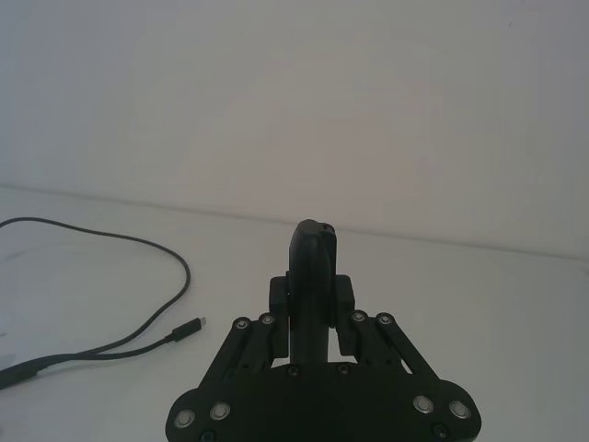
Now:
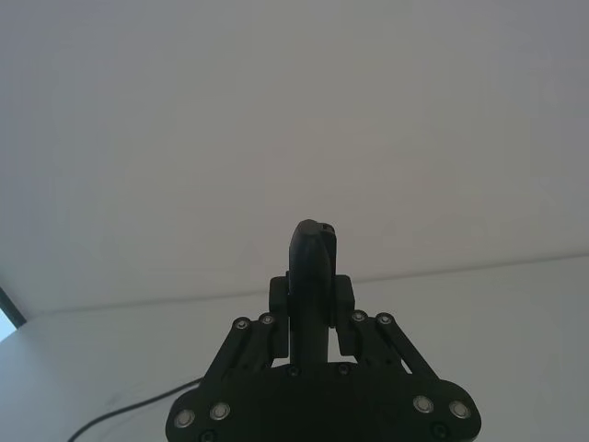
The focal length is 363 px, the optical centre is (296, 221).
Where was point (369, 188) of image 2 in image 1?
[304, 137]
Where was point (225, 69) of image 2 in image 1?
out of view
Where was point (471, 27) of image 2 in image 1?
[416, 24]
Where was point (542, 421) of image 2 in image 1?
hidden
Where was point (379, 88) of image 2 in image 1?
[333, 51]
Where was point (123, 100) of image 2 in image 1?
out of view
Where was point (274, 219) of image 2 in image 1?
[217, 142]
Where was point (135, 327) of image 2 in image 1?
[61, 205]
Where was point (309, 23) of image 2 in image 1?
out of view
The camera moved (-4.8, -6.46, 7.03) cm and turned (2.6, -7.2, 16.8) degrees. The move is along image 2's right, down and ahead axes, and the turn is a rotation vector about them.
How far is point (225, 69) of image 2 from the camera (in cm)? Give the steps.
Same point in image 1: out of view, so can't triangulate
Depth ≈ 42.9 cm
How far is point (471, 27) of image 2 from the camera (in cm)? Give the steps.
Same point in image 1: (416, 24)
Lens distortion: small
Corrected for the turn = (416, 24) rotated by (-2.6, 7.2, -16.8) degrees = (402, 4)
Shift in x = 402 - 471 = -69 px
Pixels from centre = 402 - 296 = 106 px
Depth = (focal length · move right - pixels from centre · move ahead) / shift = (363 · (-4.8) - 106 · 7.03) / (-69) = (-1742.4 - 745.18) / (-69) = -2487.58 / (-69) = 36.1 cm
